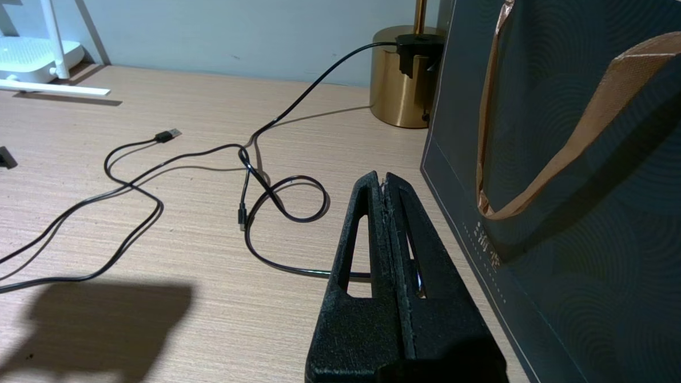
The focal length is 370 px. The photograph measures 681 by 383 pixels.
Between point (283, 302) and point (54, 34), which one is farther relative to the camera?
point (54, 34)

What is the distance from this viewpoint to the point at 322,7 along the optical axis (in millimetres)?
555

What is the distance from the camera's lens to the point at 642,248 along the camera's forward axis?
0.579ft

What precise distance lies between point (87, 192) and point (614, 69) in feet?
1.61

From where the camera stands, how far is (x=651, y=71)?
127 millimetres

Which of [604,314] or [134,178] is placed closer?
[604,314]

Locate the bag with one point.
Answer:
[584, 161]

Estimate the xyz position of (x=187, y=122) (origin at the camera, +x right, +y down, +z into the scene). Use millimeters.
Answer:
(-219, -99, 540)

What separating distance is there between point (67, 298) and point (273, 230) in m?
0.19

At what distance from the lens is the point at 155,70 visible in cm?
65.8

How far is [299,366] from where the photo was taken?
0.29 meters

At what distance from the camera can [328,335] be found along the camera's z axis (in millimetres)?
74

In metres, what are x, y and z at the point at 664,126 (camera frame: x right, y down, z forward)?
(0.142, -0.029, 0.158)

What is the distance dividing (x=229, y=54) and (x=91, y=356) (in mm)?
492

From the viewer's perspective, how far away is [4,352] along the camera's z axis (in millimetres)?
296

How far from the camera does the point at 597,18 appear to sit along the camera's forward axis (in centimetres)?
18.7

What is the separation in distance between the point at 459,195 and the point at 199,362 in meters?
0.28

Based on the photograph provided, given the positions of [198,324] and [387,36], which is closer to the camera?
[198,324]
